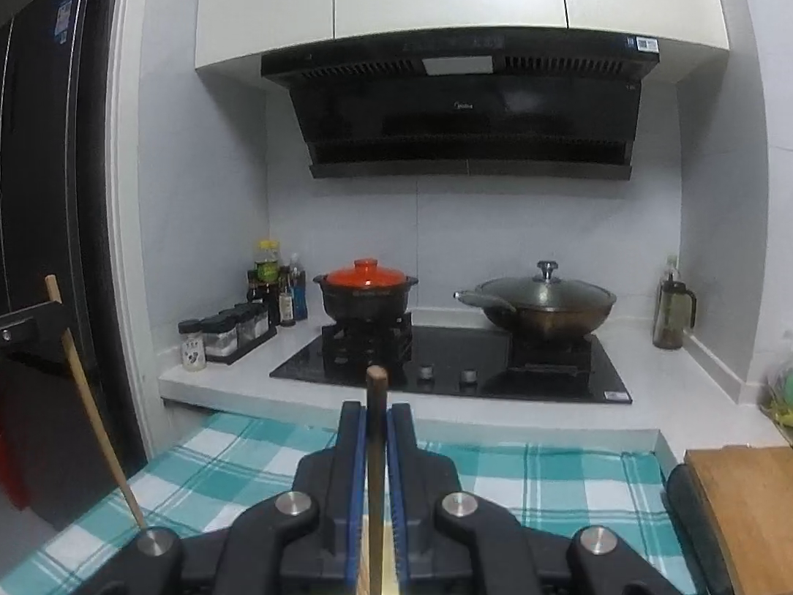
Input: If the robot picked up the red-lidded pot @ column 362, row 292 and carried it over to the teal-and-white checked cloth @ column 195, row 487, would it move up or down in the image?
(1) down (2) up
Output: 1
Input: right or left: where does the teal-and-white checked cloth @ column 195, row 487 have to go to get to the red-lidded pot @ column 362, row 292?
(1) left (2) right
Output: 2
Input: Is the width of the red-lidded pot @ column 362, row 292 under 10 centimetres?
(1) Yes (2) No
Output: 2
Input: Seen from the camera, does the red-lidded pot @ column 362, row 292 have to move closer or farther to get over to the teal-and-white checked cloth @ column 195, row 487?
(1) farther (2) closer
Output: 2
